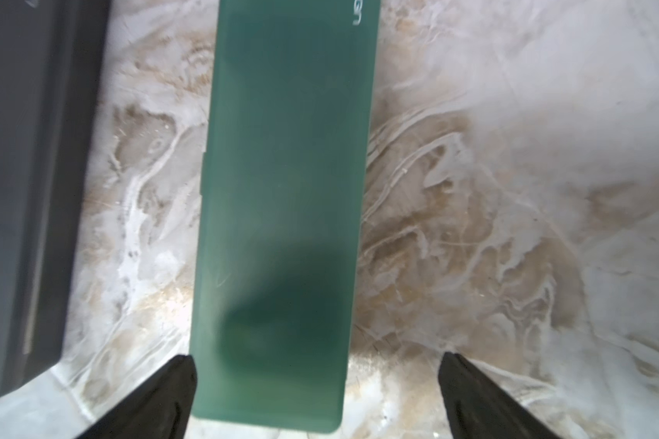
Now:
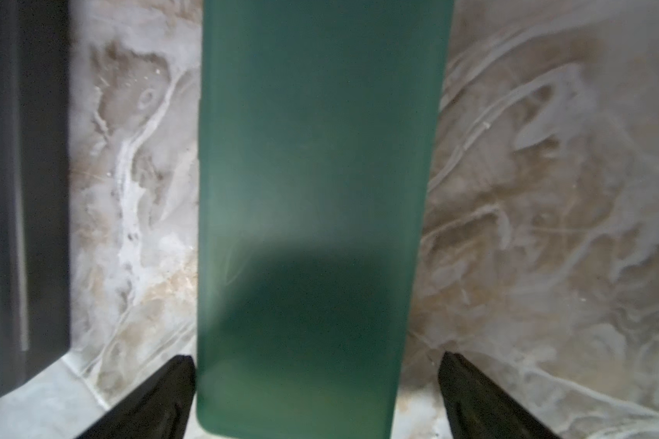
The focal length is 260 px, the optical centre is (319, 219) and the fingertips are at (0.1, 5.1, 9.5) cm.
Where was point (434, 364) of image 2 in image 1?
[379, 353]
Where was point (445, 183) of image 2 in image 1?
[379, 211]
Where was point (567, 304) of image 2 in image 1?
[472, 299]
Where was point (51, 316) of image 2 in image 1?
[52, 324]
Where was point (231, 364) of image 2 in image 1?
[221, 354]
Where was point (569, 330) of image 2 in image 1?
[475, 320]
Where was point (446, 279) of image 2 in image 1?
[384, 283]
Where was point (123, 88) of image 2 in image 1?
[137, 137]
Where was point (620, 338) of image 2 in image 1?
[510, 324]
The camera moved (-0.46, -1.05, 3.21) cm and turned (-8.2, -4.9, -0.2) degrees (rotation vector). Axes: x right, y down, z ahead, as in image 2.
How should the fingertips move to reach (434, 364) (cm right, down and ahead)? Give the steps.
In image 1: (379, 353)
Lens distortion: small
Corrected for the turn = (379, 353) rotated by (8.2, 4.9, 0.2) degrees = (398, 312)
Shift in y = 312 − 364 = -52 px
Pixels from centre = 312 − 219 = 93 px
Depth = (focal length × move down − pixels from centre × move ahead) / shift = (260 × (-1.05) − 93 × 3.21) / (-52) = (-273 − 298.53) / (-52) = -571.53 / (-52) = 11.0 cm
Right of the camera ≈ 4.9 cm
Down from the camera ≈ 5.7 cm
From the fingertips = (right, down, depth) − fingertips = (4.9, 5.7, 11.0) − (0.1, 5.1, 9.5) = (4.8, 0.6, 1.5) cm
Would the fingertips close on that exact spot? maybe
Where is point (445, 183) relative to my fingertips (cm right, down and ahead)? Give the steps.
In image 1: (379, 211)
Lens distortion: small
Corrected for the turn = (379, 211) rotated by (8.2, 4.9, 0.2) degrees = (404, 173)
Shift in x = 404 − 445 = -41 px
Pixels from centre = 404 − 319 = 85 px
Depth = (focal length × move right − pixels from centre × move ahead) / shift = (260 × (-0.46) − 85 × 3.21) / (-41) = (-119.6 − 272.85) / (-41) = -392.45 / (-41) = 9.6 cm
Right of the camera = (x − centre x) × depth / focal length = (445 − 319) × 9.6 / 260 = 4.7 cm
Down from the camera = (y − centre y) × depth / focal length = (183 − 219) × 9.6 / 260 = -1.3 cm
From the fingertips = (right, down, depth) − fingertips = (4.7, -1.3, 9.6) − (0.1, 5.1, 9.5) = (4.6, -6.4, 0.1) cm
Would the fingertips close on that exact spot? no
